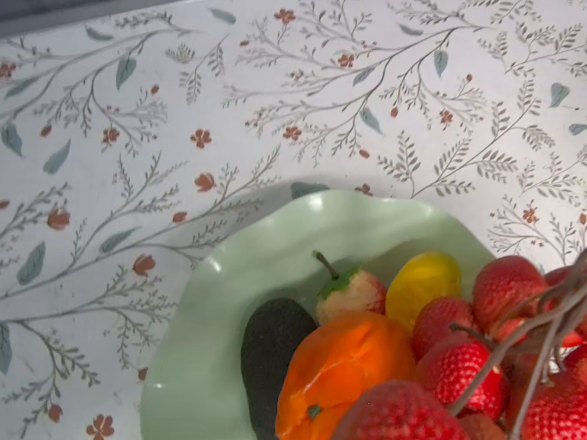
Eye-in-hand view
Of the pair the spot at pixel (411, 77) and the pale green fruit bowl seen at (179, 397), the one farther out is the spot at pixel (411, 77).
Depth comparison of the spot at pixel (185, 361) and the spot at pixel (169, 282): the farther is the spot at pixel (169, 282).
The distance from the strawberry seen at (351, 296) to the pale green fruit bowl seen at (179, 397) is 0.107 metres.
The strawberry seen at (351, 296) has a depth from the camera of 0.247 metres.
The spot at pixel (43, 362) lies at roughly 0.313 metres from the camera.
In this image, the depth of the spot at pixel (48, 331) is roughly 0.321 metres.
